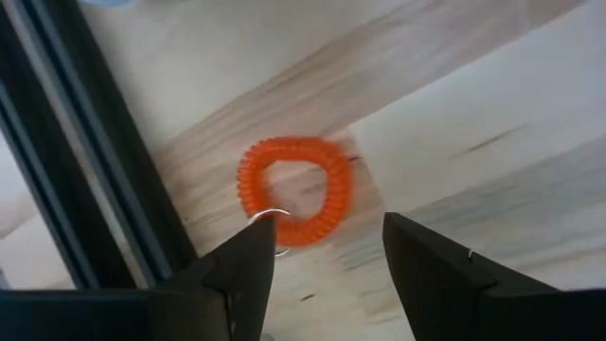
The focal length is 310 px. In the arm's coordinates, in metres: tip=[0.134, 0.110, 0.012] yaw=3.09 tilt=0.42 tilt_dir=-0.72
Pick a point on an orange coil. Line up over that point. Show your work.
Orange coil: at (299, 233)
Where the gripper would land: (347, 212)
Gap right in the image: about -0.022 m
Gap up in the image: about -0.010 m
Image right, in the arm's axes = (cos(yaw), sin(yaw)) = (cos(3.09), sin(3.09)) = (-0.999, 0.052)
Image up, in the arm's axes = (-sin(yaw), cos(yaw)) = (-0.052, -0.999)
Move = gap right * image right + gap up * image up = -0.022 * (-0.999, 0.052) + (-0.010) * (-0.052, -0.999) = (0.022, 0.009) m
Goal = tip + move = (0.134, 0.110) + (0.022, 0.009) = (0.156, 0.119) m
Length of the move = sqrt(0.022^2 + 0.009^2) = 0.024 m
Lined up before moving (within 0.02 m)? 0.024 >= 0.02, so no
